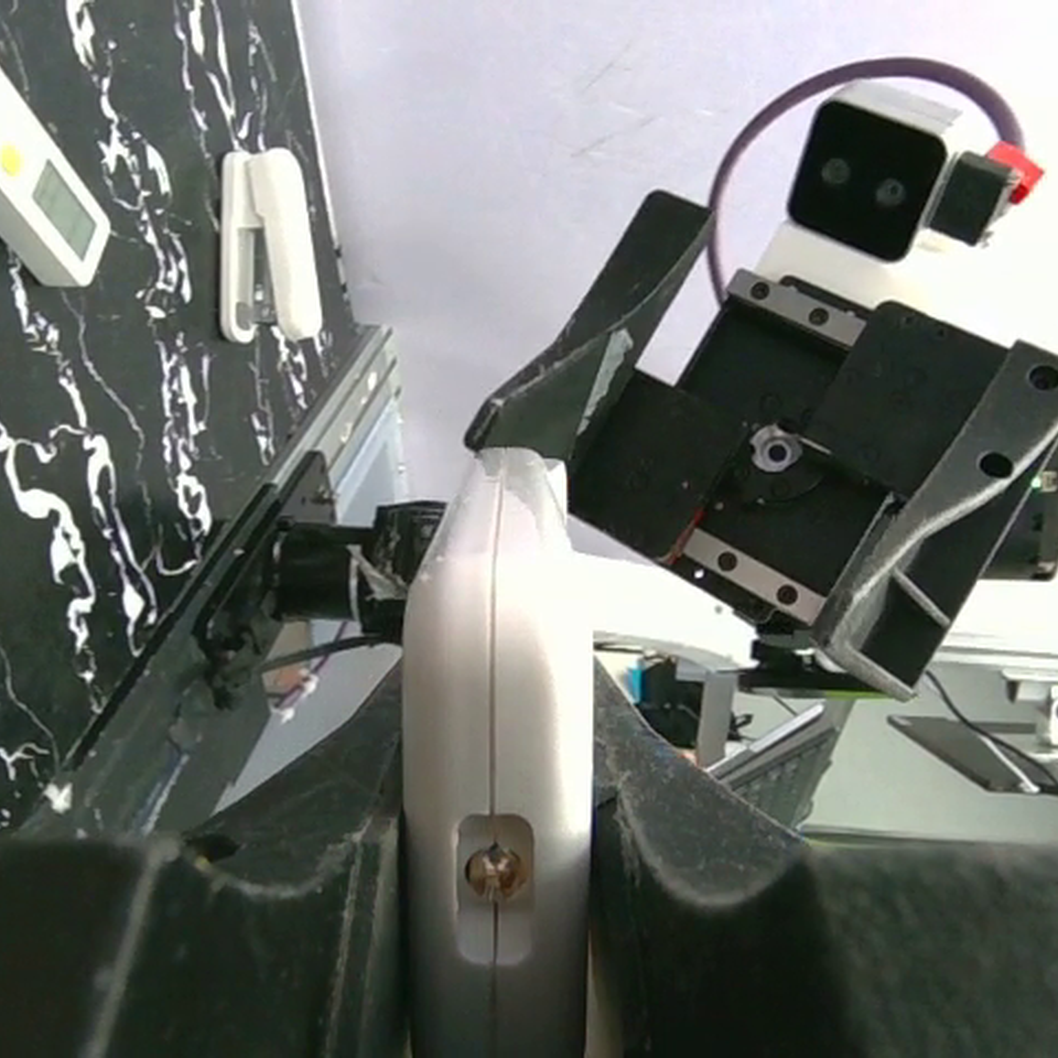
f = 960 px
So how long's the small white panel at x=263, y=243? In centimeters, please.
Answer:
The true length of the small white panel at x=263, y=243, not its pixel size, is 9.3 cm.
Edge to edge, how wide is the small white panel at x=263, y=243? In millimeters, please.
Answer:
The estimated width of the small white panel at x=263, y=243 is 50 mm.
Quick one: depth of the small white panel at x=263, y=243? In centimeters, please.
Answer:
Along the camera's viewing axis, the small white panel at x=263, y=243 is 54.4 cm out.
